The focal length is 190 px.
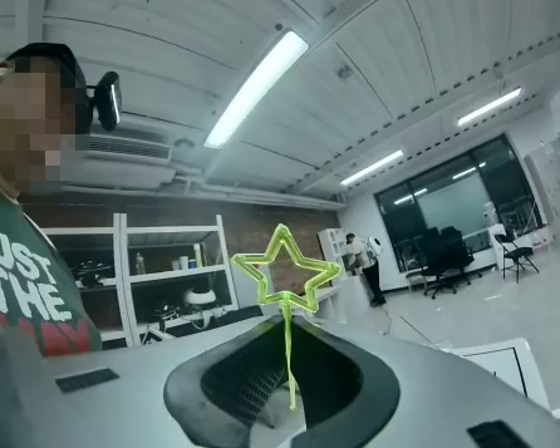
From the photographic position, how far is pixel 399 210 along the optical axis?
14.113 feet

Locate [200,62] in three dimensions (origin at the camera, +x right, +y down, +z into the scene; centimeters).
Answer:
(-66.4, -129.4, 120.6)

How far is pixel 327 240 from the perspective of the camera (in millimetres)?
4097

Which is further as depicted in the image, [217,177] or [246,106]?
[217,177]

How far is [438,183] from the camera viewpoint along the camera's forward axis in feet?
11.908

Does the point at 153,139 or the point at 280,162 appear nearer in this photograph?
the point at 153,139

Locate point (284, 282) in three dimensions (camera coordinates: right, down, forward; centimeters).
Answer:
(7.0, 103.4, 325.5)

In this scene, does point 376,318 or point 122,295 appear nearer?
point 122,295

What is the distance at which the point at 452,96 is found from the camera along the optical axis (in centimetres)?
173.2

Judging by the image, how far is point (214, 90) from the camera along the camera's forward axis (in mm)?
1515

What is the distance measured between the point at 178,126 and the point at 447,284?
15.922ft

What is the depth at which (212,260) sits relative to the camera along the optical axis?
8.106 ft

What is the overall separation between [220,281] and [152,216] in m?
1.201

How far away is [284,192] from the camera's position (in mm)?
4084

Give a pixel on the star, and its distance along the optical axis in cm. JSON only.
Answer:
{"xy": [284, 267], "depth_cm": 337.5}

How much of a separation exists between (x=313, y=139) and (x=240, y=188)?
1.277 metres

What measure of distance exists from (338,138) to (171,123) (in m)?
2.225

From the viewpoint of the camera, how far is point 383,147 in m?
3.107
